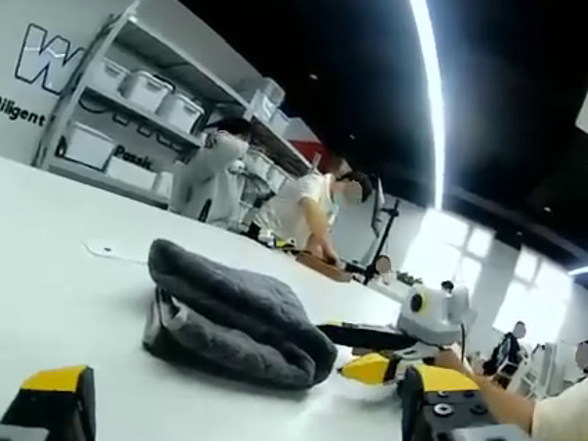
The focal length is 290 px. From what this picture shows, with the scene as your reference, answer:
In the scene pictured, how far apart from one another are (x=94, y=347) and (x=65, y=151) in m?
2.148

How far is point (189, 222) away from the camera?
1.076 metres

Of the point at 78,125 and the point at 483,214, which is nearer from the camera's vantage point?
the point at 78,125

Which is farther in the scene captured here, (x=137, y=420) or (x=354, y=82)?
(x=354, y=82)

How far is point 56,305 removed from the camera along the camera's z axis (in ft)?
0.520

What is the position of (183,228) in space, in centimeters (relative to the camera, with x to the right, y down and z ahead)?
(-34.8, 2.2, 88.3)

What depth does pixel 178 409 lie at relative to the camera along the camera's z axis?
136 millimetres

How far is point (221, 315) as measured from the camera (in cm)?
21.2

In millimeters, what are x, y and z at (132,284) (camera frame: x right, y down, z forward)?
(-174, 69, 278)

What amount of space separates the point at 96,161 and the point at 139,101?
572 millimetres

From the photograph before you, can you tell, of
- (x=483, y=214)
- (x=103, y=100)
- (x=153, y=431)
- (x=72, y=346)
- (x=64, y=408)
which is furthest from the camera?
(x=483, y=214)

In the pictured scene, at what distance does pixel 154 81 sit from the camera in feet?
5.767

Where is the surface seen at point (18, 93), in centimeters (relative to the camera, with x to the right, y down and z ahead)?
(-200.3, -104.8, 131.1)

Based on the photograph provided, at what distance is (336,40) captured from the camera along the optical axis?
8.302ft

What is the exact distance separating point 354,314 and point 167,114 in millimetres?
2019

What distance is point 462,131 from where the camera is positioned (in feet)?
10.321

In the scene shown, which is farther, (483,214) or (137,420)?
(483,214)

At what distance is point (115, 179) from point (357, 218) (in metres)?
5.033

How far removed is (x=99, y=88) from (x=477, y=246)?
21.026 ft

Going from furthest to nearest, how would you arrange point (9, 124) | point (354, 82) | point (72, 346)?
point (354, 82), point (9, 124), point (72, 346)

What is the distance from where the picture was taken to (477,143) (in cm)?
319.9

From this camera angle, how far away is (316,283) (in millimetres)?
1013

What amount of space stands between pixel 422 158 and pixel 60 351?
489.6 cm
